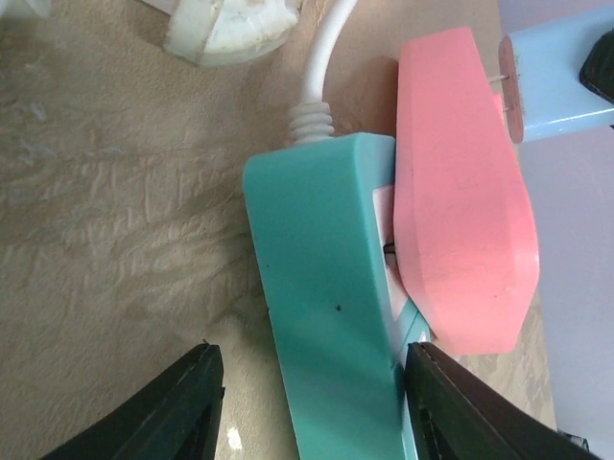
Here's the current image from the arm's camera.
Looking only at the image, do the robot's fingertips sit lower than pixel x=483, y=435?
no
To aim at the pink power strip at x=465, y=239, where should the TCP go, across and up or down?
right 3.4 centimetres, up 3.3 centimetres
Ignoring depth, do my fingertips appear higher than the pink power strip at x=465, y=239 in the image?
no
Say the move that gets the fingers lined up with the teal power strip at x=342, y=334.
right 0.7 centimetres, up 1.1 centimetres
